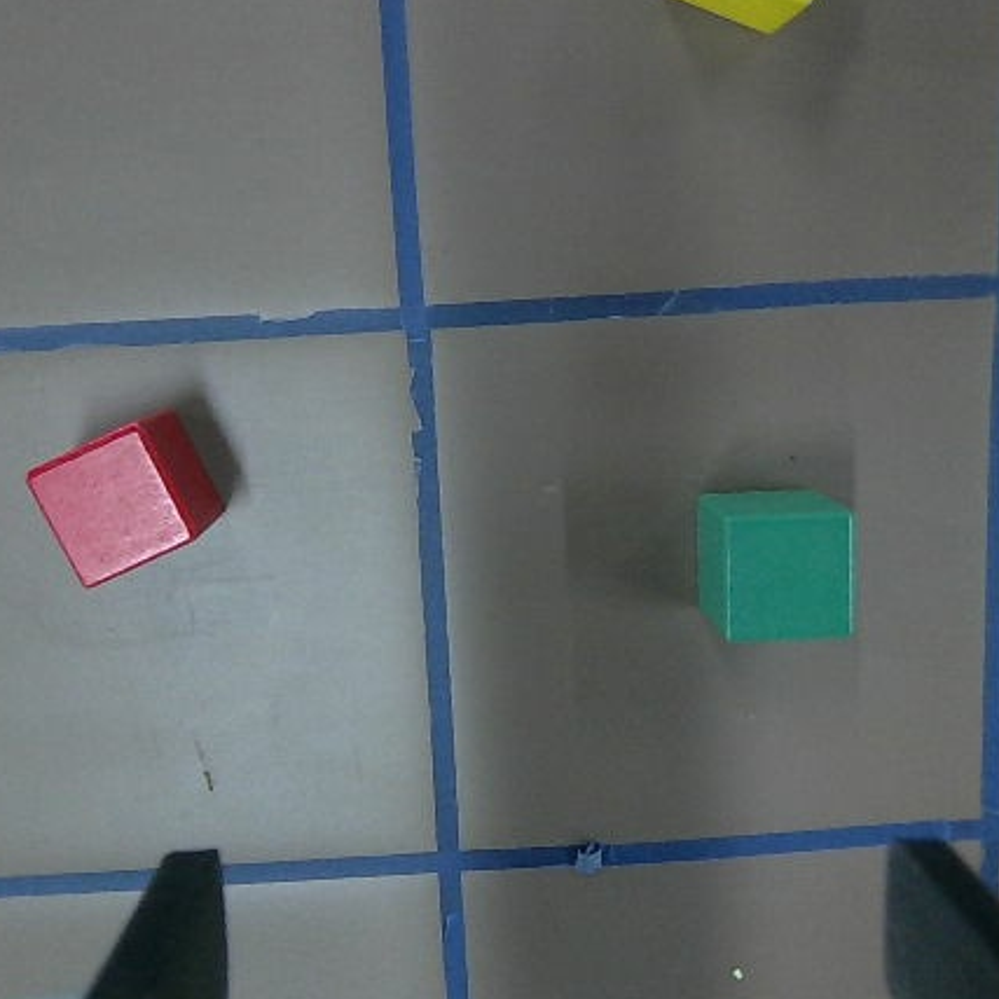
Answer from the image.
What's the horizontal offset of the red block from the tool tip in this view? Use millimetres.
left 137 millimetres
How far ahead of the fingertips is the red block, measured along the gripper's pointing direction? Use millimetres.
246 millimetres
